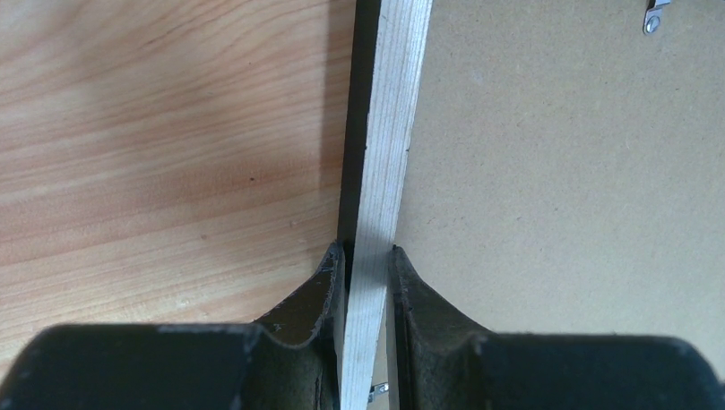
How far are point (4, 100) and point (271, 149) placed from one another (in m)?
0.069

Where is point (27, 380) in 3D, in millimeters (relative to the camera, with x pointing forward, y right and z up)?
(32, -27, -14)

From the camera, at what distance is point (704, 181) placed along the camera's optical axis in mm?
218

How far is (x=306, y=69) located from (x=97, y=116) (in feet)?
0.201

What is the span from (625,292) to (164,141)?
28.2 cm

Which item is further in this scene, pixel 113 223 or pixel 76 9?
pixel 113 223

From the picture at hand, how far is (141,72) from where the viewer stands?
0.109 metres

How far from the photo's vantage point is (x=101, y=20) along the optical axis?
0.101 meters

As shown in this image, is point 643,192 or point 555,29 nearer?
point 555,29

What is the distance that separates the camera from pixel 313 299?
0.301 ft

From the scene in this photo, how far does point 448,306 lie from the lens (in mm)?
89

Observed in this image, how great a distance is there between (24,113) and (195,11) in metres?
0.053

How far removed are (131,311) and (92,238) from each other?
3.2 cm

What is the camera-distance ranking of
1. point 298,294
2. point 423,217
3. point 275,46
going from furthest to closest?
point 423,217 > point 275,46 > point 298,294

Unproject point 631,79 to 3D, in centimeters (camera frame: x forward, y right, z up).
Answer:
(16.8, 11.9, 5.6)

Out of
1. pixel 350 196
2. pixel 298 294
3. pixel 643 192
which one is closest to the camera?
pixel 298 294

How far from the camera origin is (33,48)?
99 mm

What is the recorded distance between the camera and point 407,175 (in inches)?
5.94

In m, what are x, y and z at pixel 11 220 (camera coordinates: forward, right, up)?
(0.115, -0.103, -0.005)

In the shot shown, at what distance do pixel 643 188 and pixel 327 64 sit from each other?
0.616 ft

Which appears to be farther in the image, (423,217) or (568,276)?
(568,276)

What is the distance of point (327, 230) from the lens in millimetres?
153

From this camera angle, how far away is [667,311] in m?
0.281
